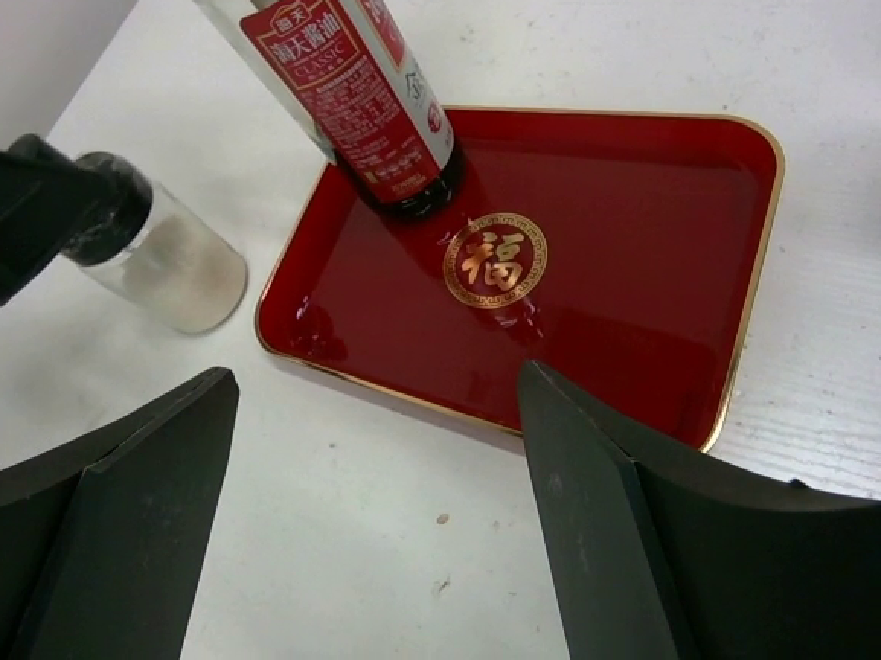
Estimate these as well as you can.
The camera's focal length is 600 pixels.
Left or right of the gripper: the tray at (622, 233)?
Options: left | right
right

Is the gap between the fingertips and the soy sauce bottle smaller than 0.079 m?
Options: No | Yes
No

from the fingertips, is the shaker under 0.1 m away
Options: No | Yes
No

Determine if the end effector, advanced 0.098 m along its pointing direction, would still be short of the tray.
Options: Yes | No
Yes

